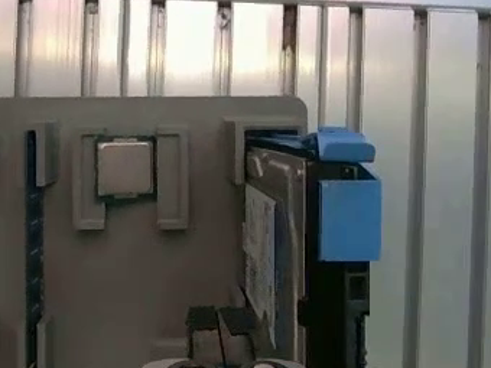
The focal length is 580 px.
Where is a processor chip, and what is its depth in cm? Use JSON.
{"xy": [124, 169], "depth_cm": 32.4}
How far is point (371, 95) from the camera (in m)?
0.347
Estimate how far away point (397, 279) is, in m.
0.344
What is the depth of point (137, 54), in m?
0.344
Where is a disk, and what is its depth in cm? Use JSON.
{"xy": [275, 244], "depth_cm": 22.8}
